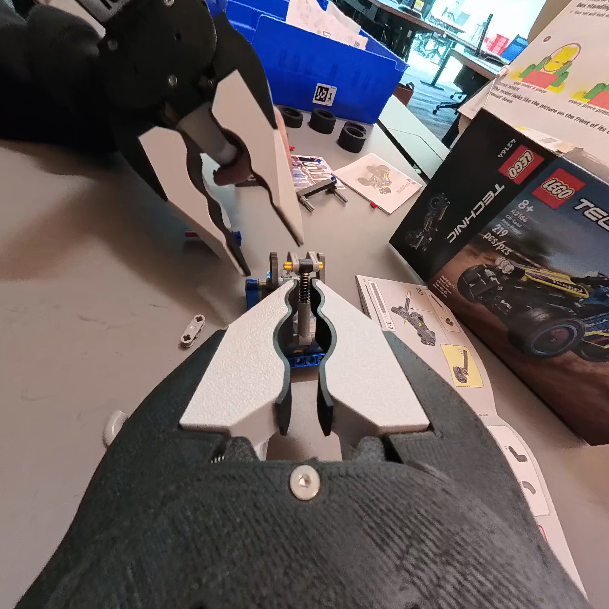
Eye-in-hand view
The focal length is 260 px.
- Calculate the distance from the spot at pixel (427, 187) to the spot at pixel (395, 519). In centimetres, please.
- Roughly 27.5 cm.
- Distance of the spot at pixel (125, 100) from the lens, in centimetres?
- It's roughly 15.0 cm from the lens.
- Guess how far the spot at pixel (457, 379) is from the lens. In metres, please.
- I'd estimate 0.211 m.
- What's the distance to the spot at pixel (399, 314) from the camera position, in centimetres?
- It's 23.8 cm away.
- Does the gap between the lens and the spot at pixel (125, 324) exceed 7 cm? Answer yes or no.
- yes
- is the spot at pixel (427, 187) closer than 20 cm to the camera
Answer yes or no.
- no
